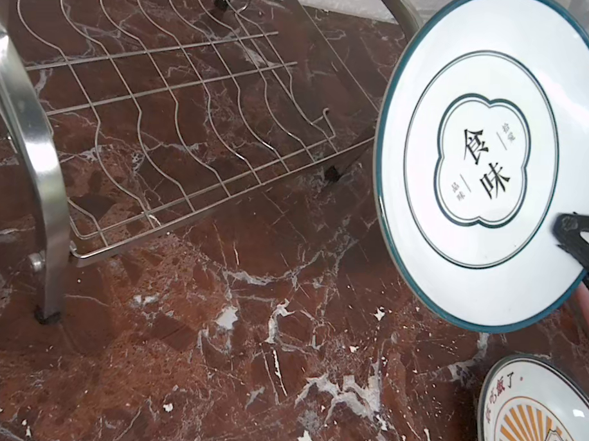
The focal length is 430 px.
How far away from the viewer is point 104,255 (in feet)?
0.71

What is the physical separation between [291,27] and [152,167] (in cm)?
30.4

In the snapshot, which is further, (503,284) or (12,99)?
(503,284)

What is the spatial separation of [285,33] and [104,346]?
0.43 metres

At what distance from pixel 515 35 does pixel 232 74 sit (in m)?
0.26

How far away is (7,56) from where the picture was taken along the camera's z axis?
6.16 inches

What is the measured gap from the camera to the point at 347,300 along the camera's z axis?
0.41m

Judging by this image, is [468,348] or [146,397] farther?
[468,348]

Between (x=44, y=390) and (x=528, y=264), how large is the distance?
1.071ft

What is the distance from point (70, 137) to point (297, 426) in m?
0.28

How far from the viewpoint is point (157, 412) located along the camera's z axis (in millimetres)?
270

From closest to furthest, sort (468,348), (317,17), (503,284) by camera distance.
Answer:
(503,284), (468,348), (317,17)

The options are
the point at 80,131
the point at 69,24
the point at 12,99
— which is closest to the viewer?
the point at 12,99

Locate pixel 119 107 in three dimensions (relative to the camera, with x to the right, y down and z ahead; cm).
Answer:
(-15.5, -9.3, 36.5)

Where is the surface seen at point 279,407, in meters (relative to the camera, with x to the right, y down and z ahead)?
(-0.013, 0.131, 0.321)

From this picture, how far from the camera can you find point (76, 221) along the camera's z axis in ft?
0.97

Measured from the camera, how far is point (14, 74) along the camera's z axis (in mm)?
156

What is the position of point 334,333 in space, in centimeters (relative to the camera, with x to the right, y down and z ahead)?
(3.1, 9.2, 38.1)

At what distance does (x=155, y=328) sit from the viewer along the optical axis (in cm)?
29.5

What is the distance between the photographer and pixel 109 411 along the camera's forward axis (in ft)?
0.83

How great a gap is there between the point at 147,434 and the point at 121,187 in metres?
0.17

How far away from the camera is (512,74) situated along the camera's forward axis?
0.32 metres
